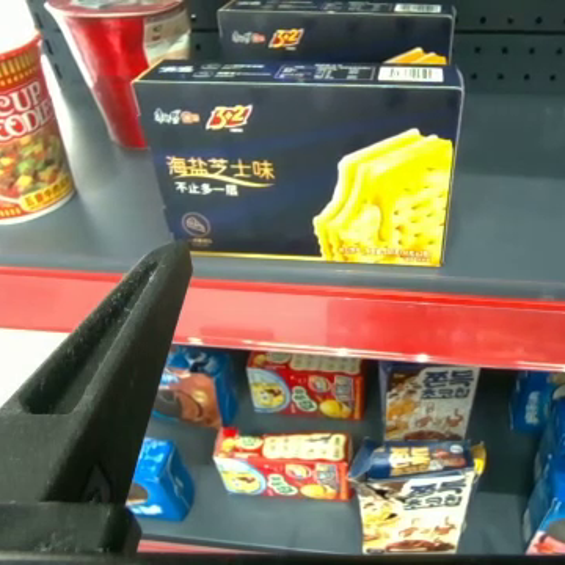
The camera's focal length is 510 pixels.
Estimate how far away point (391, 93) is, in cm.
25.9
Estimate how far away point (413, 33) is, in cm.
34.5
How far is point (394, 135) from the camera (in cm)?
27.2
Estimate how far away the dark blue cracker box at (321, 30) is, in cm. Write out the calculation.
True size ≈ 16.9 cm
Opposite edges: (220, 29), (452, 33)
Size in the image = √((452 - 220)² + (33 - 29)²) = 232 px
Distance = focal length · true size / size in the image = 510 · 16.9 / 232 = 37.2 cm
